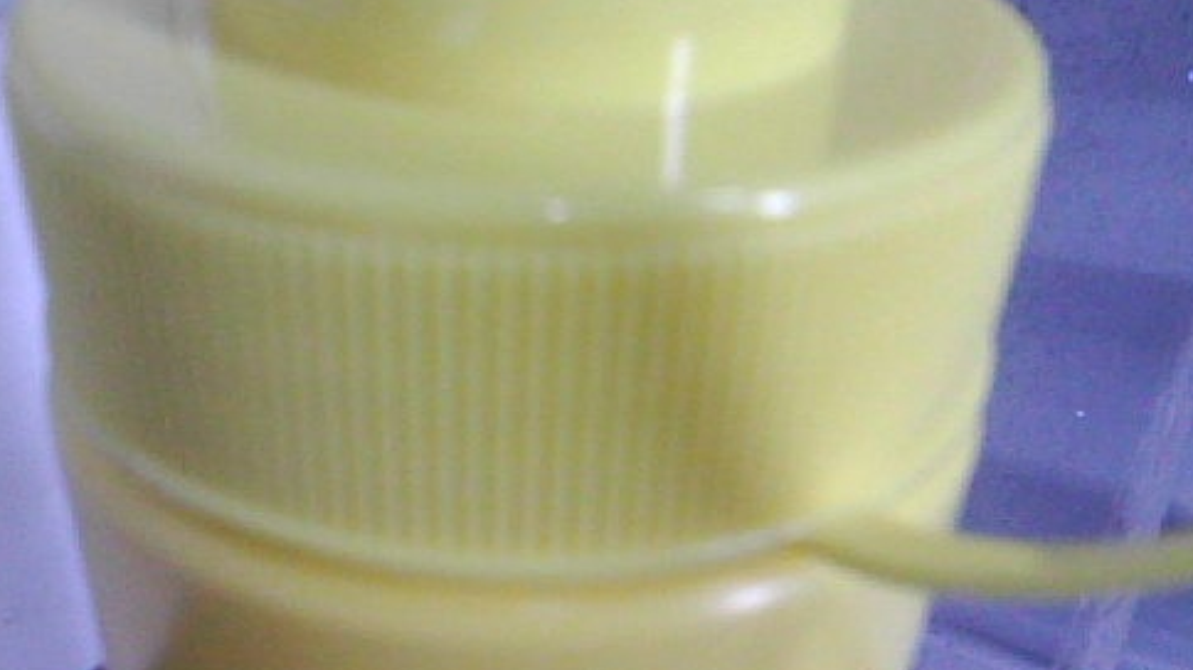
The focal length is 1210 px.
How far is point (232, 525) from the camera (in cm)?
6.5
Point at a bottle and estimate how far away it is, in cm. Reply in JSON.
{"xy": [531, 210], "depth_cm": 5.5}
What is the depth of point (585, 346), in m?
0.06
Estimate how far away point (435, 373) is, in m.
0.06
